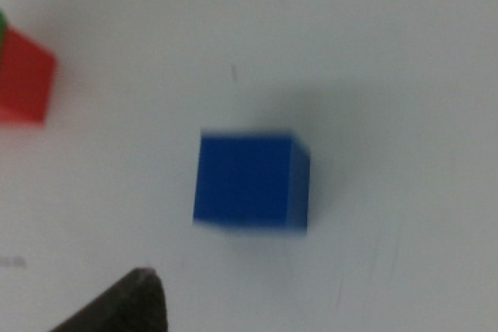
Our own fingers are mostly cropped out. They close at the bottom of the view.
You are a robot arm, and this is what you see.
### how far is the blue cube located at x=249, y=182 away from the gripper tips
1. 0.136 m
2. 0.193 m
2

